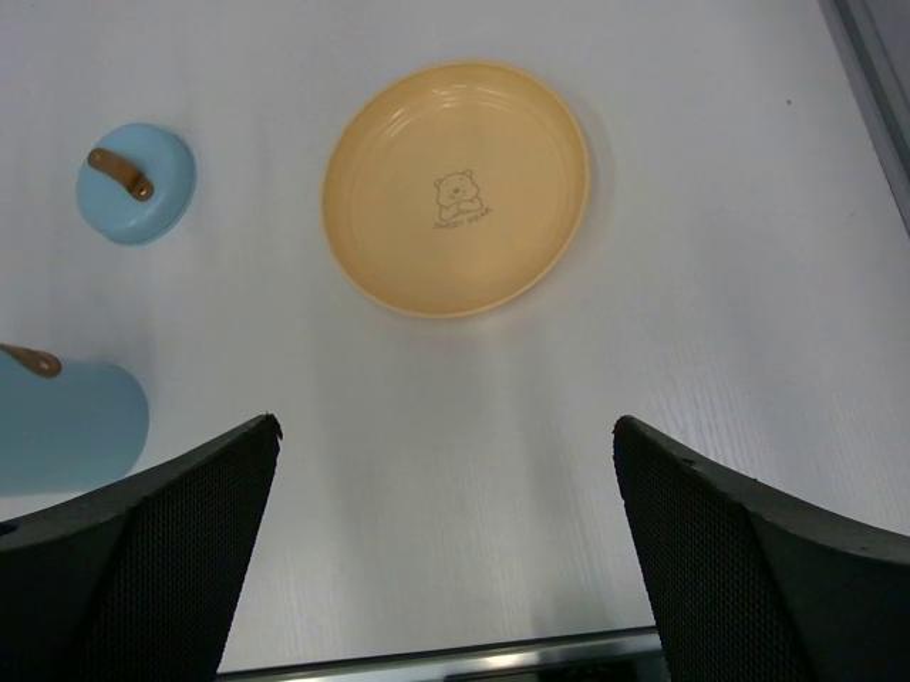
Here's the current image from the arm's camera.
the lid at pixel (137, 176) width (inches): 4
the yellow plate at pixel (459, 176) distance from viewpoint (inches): 17
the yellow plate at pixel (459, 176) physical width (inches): 8
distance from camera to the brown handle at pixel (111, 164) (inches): 18
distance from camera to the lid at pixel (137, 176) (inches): 18
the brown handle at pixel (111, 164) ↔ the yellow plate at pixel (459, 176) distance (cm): 30
